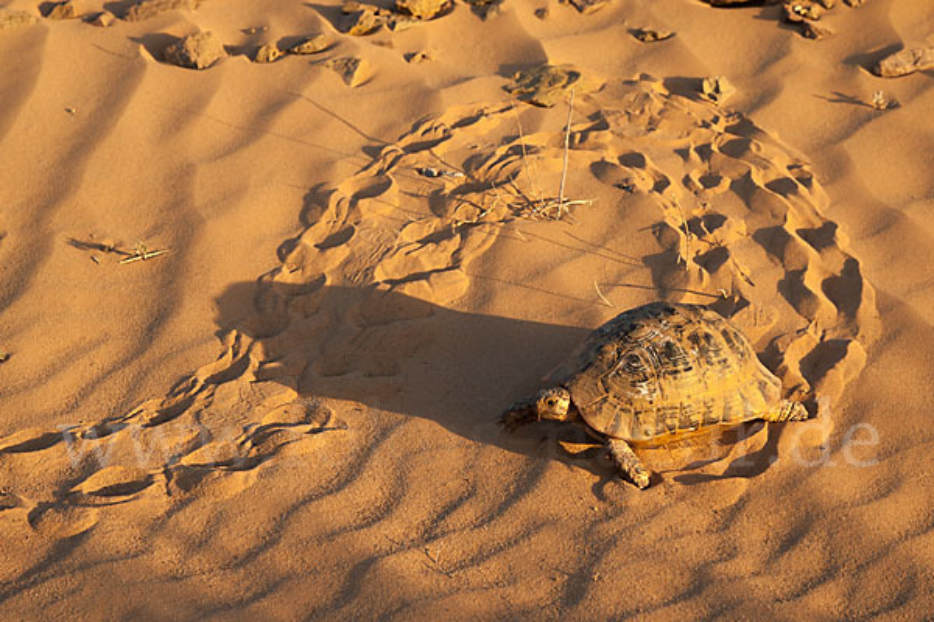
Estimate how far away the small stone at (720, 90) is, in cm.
567.2
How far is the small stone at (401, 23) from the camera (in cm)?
620.7
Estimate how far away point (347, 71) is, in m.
5.863
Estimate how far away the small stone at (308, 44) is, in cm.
600.4
